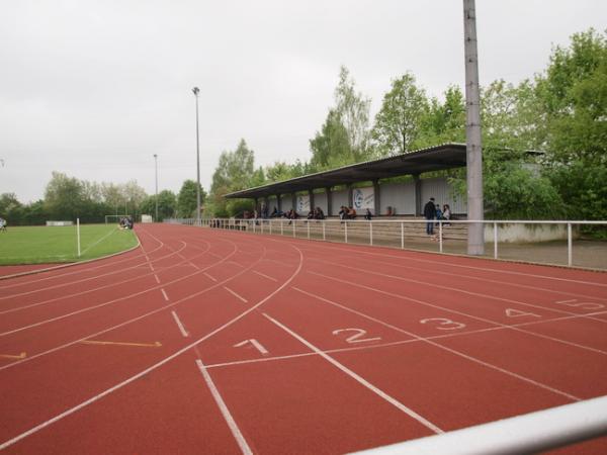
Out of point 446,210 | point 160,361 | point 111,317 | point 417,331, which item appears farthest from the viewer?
point 446,210

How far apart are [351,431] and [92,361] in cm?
340

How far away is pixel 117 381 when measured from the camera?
4492 millimetres

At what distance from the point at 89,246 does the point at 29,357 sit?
20.3 m

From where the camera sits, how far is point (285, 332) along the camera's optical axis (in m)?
6.18

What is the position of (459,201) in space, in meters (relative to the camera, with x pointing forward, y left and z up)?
(22.08, -7.94, 1.31)

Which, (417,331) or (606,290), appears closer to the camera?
(417,331)

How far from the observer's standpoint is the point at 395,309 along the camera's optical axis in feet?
24.3

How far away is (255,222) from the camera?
120 ft

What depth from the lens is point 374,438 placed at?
10.4 ft

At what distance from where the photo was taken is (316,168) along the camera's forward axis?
2226 inches

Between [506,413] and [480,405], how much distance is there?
0.69 feet

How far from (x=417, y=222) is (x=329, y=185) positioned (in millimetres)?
13803

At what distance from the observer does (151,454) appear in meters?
3.07

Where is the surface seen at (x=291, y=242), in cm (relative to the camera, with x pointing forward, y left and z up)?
(2425, 65, -82)

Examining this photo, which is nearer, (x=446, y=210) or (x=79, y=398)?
(x=79, y=398)

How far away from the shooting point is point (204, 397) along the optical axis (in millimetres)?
4023

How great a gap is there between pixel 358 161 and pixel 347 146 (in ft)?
8.61

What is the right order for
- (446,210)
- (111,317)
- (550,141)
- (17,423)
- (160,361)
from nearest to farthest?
(17,423)
(160,361)
(111,317)
(446,210)
(550,141)

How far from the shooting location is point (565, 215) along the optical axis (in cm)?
2055

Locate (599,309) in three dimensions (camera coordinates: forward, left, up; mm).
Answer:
(7023, -4784, -1333)

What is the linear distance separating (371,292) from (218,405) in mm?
5575

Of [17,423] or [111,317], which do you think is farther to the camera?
[111,317]
